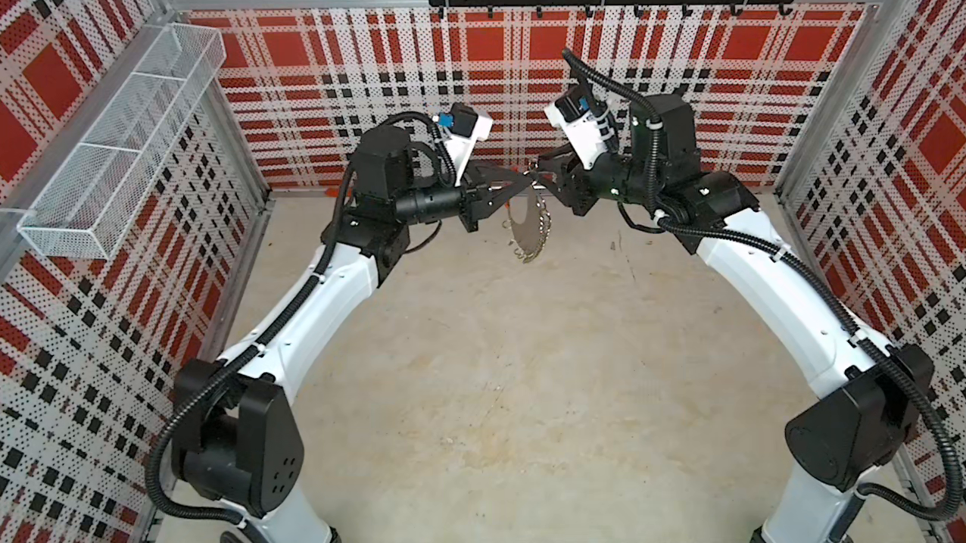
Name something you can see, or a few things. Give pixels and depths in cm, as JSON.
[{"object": "white wire mesh basket", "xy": [86, 211], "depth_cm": 69.8}]
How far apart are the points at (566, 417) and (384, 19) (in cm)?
75.4
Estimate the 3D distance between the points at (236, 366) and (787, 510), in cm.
58.2
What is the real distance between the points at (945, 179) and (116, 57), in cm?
125.8
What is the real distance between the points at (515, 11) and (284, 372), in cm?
74.7
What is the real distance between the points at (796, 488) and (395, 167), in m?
0.547
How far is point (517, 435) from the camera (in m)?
0.892
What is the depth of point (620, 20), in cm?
98.9
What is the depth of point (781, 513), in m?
0.618
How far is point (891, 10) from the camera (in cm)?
91.9
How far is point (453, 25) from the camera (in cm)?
99.2
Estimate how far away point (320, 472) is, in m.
0.844
